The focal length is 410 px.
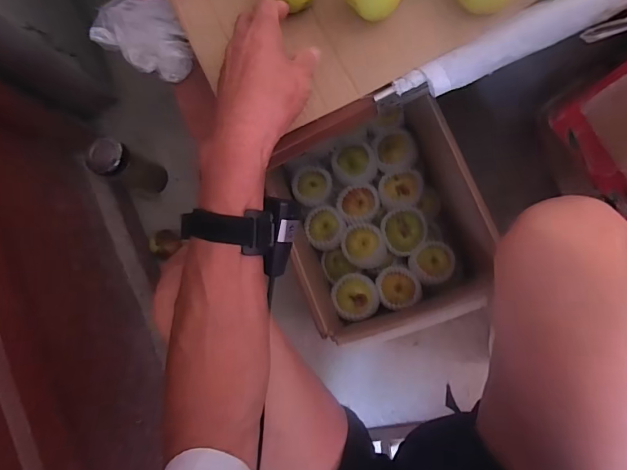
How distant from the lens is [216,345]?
307 millimetres

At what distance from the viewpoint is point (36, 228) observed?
0.671 m

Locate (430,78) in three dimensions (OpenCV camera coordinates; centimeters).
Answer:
(11.8, -15.8, 41.7)

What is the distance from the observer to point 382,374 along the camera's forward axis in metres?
0.802

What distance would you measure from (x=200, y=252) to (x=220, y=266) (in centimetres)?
1.8

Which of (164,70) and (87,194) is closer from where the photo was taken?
(164,70)

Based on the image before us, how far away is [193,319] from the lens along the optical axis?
31.0cm

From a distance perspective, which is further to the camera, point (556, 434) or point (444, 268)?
point (444, 268)

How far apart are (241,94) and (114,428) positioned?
1.719 ft

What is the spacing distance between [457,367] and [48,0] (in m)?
1.097

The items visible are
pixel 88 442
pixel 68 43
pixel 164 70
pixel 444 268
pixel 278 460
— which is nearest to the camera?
pixel 278 460

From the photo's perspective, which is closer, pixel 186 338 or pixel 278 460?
pixel 186 338

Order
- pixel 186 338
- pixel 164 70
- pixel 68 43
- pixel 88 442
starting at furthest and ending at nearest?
pixel 68 43 > pixel 88 442 > pixel 164 70 > pixel 186 338

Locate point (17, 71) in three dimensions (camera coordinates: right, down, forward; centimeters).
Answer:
(-52.7, -29.1, 73.9)

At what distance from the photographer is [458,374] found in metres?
0.800

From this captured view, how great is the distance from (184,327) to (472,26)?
0.405m

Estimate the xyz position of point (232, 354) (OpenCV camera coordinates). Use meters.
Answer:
(-0.061, 0.090, 0.312)

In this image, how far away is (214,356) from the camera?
307 mm

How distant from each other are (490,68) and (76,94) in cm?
82.1

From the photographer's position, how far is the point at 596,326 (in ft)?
1.021

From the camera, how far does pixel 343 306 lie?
2.364ft

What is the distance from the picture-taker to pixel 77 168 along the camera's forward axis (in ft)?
2.777

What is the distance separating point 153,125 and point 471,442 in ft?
2.991
